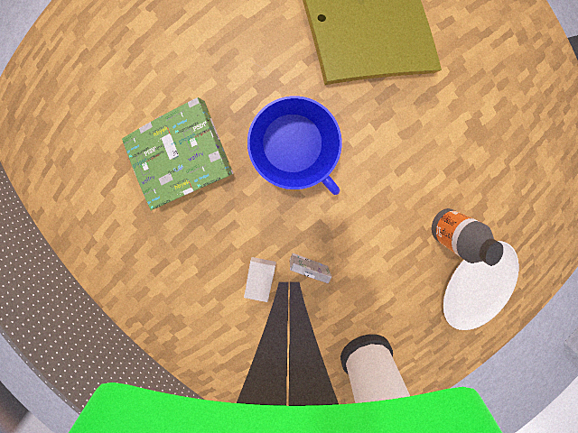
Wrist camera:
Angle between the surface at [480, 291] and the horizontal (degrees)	0
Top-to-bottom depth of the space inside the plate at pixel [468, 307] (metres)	0.012
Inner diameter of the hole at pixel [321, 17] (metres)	0.011
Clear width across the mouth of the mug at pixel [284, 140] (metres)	0.088
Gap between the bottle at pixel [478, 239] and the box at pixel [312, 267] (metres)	0.164
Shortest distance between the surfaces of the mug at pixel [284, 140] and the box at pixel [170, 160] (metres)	0.041
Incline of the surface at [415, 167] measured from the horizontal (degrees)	0
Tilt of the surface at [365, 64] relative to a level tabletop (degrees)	0
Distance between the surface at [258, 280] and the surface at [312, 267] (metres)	0.076
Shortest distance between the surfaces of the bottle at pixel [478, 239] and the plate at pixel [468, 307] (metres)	0.036
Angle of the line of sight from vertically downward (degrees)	15
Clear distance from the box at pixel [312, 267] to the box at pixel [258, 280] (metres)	0.019
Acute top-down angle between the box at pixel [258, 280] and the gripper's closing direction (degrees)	79
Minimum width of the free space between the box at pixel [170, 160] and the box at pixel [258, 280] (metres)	0.114
